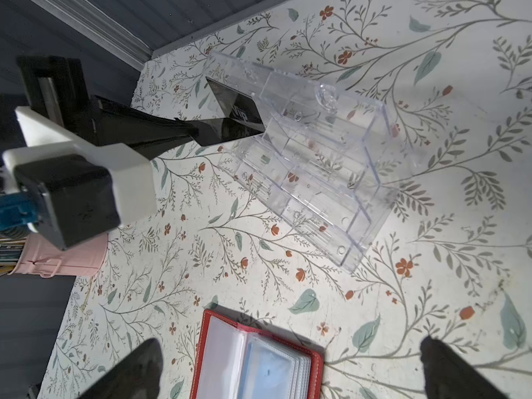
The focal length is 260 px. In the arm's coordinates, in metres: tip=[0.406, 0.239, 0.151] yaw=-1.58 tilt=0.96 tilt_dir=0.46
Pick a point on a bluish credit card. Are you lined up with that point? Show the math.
Bluish credit card: pixel (269, 385)
Where the gripper would land if lowered vertically: (395, 332)
Error right in the image ~ -0.114 m
Error up in the image ~ -0.046 m
Image right, in the arm's axes = (cos(yaw), sin(yaw)) = (cos(-1.58), sin(-1.58)) = (-0.009, -1.000)
Image up, in the arm's axes = (-sin(yaw), cos(yaw)) = (1.000, -0.009)
Move = error right * image right + error up * image up = -0.114 * (-0.009, -1.000) + (-0.046) * (1.000, -0.009) = (-0.045, 0.114) m
New position = tip + move = (0.406, 0.239) + (-0.045, 0.114) = (0.361, 0.353) m
Distance to move = sqrt((-0.045)**2 + 0.114**2) = 0.123 m
Lined up (within 0.02 m)? 0.123 >= 0.02, so no
